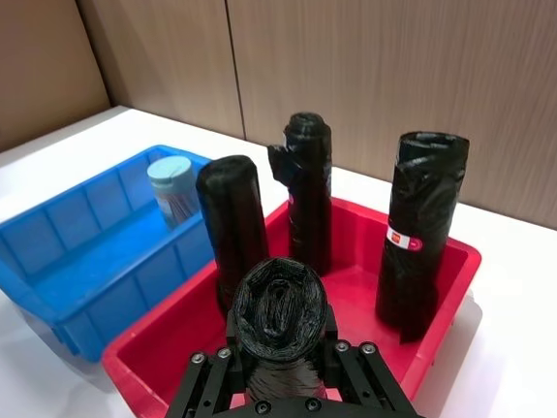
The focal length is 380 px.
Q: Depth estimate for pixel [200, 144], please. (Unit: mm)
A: Roughly 656 millimetres
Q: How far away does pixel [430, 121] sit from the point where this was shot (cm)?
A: Roughly 44.2 centimetres
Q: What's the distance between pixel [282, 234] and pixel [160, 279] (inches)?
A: Roughly 4.8 inches
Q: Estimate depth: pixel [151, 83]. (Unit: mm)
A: Roughly 730 millimetres
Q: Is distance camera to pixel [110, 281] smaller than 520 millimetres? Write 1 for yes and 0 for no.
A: 1
